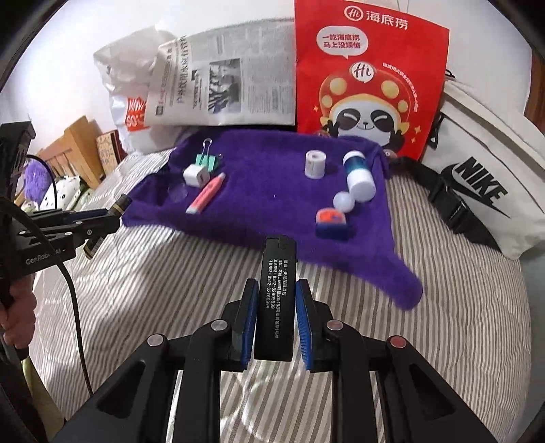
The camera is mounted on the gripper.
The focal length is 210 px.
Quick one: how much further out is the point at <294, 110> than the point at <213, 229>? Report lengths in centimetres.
9.2 cm
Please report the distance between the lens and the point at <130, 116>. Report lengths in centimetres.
30.1 cm
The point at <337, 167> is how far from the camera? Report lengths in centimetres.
30.5 cm
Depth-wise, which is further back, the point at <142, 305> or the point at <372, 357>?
The point at <142, 305>
